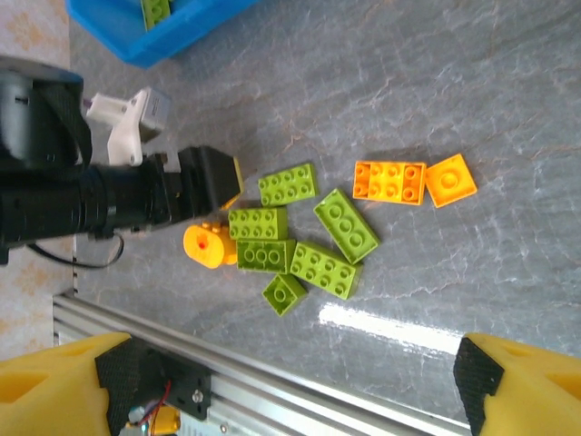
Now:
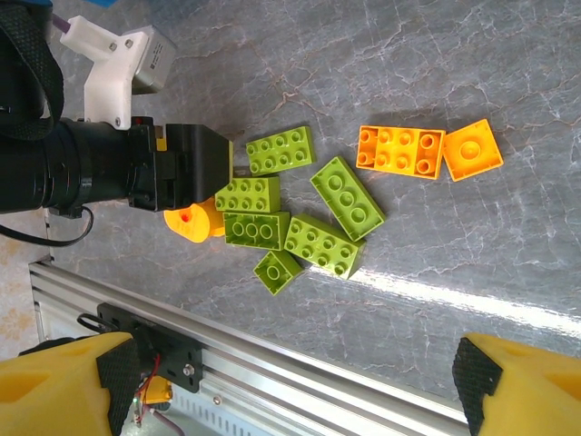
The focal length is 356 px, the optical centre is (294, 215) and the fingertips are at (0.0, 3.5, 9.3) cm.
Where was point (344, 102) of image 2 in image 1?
[343, 143]
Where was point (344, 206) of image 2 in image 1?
[343, 232]
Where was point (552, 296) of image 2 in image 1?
[531, 311]
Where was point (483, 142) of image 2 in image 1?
[459, 173]
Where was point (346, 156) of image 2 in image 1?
[345, 189]
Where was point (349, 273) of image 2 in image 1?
[349, 294]
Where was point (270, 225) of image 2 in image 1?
[278, 251]
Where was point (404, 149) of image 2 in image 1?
[392, 180]
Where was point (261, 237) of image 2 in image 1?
[270, 262]
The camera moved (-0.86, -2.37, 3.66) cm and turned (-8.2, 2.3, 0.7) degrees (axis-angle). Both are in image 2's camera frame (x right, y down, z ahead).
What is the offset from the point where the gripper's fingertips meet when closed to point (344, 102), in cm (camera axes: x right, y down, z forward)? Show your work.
In image 1: (343, 143)
Lens distortion: small
Without the rotation = (343, 143) rotated by (8.2, -2.3, -0.7) degrees = (329, 88)
Parallax in x = 329 - 344 = -15 px
Pixels from centre = 329 - 294 = 35 px
Depth = (focal length · move right - pixels from centre · move ahead) / parallax = (356 · (-0.86) - 35 · 3.66) / (-15) = (-306.16 - 128.1) / (-15) = -434.26 / (-15) = 29.0 cm
Right of the camera = (x - centre x) · depth / focal length = (344 - 294) · 29.0 / 356 = 4.1 cm
Down from the camera = (y - centre y) · depth / focal length = (102 - 215) · 29.0 / 356 = -9.2 cm
Offset = (right, down, depth) - fingertips = (4.1, -9.2, 29.0) - (0.0, 3.5, 9.3) = (4.1, -12.7, 19.7) cm
Between the fingers? no
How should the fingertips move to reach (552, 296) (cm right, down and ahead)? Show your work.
In image 1: (531, 311)
Lens distortion: small
Without the rotation = (531, 311) rotated by (8.2, -2.3, -0.7) degrees = (506, 254)
Parallax in x = 506 - 552 = -46 px
Pixels from centre = 506 - 294 = 212 px
Depth = (focal length · move right - pixels from centre · move ahead) / parallax = (356 · (-0.86) - 212 · 3.66) / (-46) = (-306.16 - 775.92) / (-46) = -1082.08 / (-46) = 23.5 cm
Right of the camera ≈ 17.3 cm
Down from the camera ≈ 5.5 cm
Offset = (right, down, depth) - fingertips = (17.3, 5.5, 23.5) - (0.0, 3.5, 9.3) = (17.3, 2.0, 14.2) cm
Between the fingers? no
